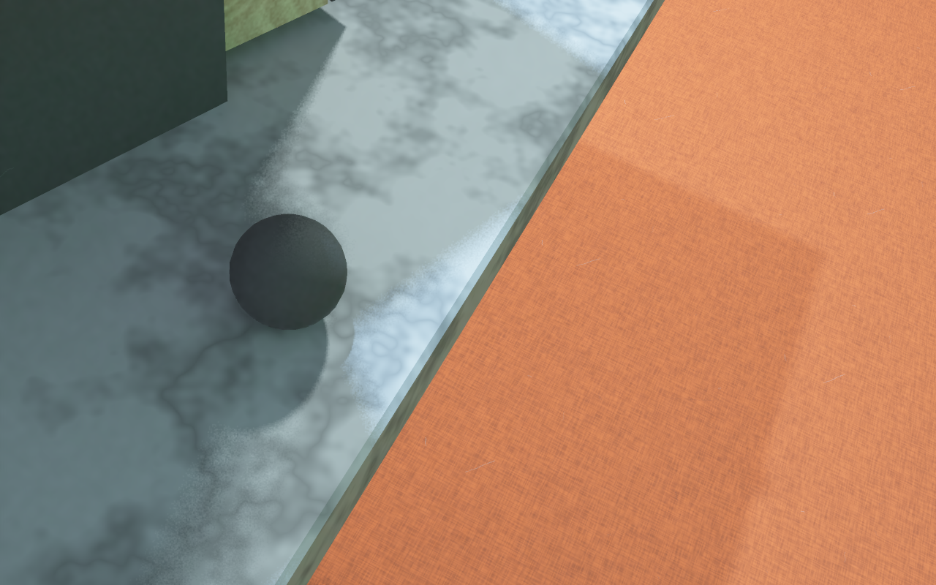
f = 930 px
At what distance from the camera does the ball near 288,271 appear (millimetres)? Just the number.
237
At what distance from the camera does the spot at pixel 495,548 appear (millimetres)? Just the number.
914
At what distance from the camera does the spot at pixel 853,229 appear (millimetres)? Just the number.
1287
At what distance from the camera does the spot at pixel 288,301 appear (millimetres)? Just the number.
239
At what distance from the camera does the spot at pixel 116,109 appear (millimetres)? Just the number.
275
